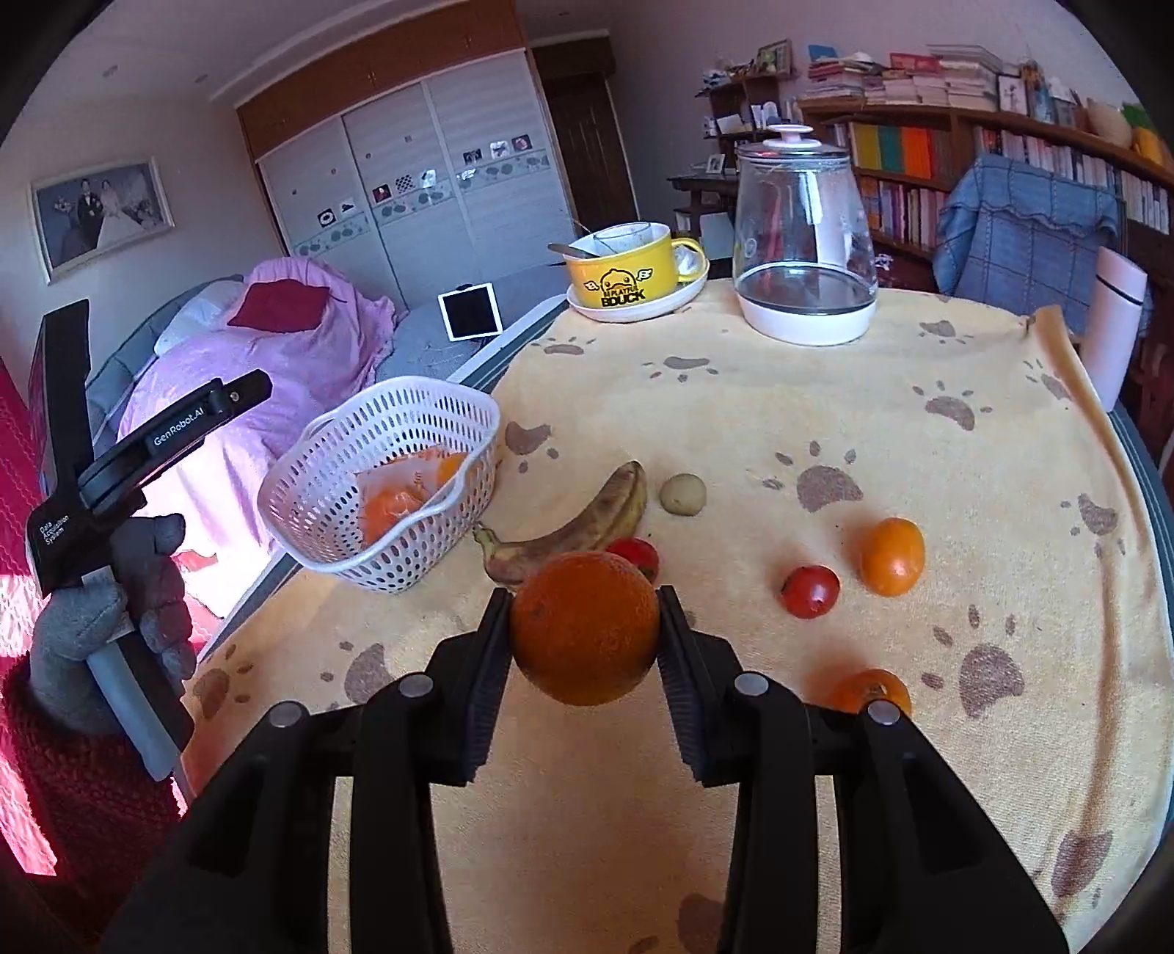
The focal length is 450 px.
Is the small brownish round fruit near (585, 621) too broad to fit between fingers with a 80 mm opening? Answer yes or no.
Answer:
no
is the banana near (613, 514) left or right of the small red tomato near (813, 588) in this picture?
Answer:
left
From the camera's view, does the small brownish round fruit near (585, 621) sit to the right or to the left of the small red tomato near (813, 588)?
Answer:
left
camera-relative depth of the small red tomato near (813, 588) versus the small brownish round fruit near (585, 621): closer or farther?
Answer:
farther
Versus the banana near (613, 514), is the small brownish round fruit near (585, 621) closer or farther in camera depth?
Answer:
closer
